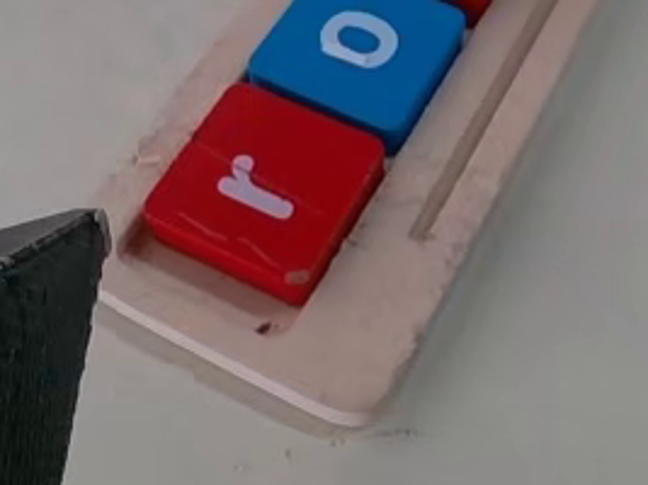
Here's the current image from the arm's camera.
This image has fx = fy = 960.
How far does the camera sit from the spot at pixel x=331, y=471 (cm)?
Around 14.4 cm.
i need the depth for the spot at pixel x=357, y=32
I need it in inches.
I'd say 6.8 in.
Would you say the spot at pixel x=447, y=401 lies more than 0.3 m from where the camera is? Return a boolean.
False
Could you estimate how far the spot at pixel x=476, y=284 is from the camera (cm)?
The camera is 15.7 cm from the spot at pixel x=476, y=284.
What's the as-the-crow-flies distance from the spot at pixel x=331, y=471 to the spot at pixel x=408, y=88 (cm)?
6.6 cm or so.
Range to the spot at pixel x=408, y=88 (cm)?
16.6 cm from the camera.
